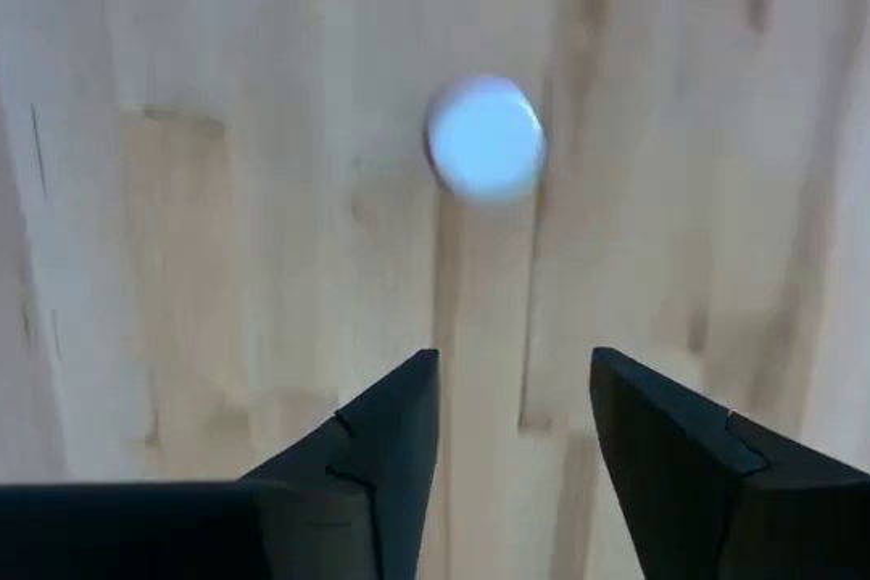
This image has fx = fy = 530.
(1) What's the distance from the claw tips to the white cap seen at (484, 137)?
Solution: around 6 centimeters
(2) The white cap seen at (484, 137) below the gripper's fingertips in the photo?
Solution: no
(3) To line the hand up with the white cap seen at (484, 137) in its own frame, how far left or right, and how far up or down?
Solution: left 1 centimeter, up 4 centimeters
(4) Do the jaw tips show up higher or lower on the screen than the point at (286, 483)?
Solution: higher
